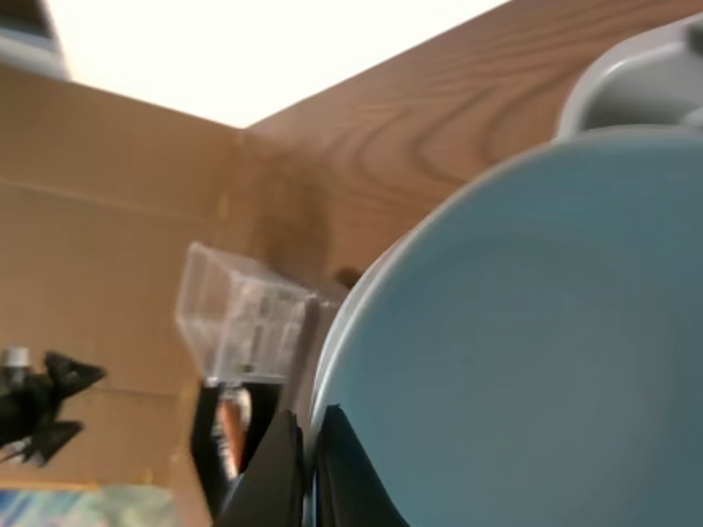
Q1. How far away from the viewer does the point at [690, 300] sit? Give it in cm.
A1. 14.3cm

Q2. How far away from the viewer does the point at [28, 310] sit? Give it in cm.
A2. 98.6cm

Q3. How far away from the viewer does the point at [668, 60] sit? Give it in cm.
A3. 16.5cm

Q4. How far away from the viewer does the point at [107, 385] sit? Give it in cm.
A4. 106.9cm

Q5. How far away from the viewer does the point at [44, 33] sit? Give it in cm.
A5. 93.5cm

